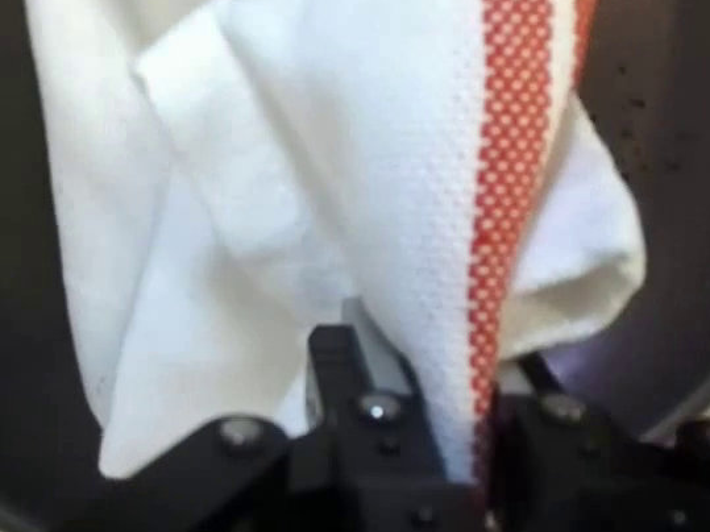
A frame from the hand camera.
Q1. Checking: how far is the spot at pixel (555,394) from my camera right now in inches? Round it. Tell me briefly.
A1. Approximately 5 inches.

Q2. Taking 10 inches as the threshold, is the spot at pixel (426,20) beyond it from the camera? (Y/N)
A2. N

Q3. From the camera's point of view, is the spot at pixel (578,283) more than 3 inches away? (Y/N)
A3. Y

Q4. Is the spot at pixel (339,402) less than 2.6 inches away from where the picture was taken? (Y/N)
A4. N

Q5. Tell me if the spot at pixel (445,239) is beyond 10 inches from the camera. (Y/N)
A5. N

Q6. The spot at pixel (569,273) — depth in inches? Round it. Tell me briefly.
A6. I'd say 6 inches.

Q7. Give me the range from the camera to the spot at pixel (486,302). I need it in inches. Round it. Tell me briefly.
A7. It's 5 inches away.

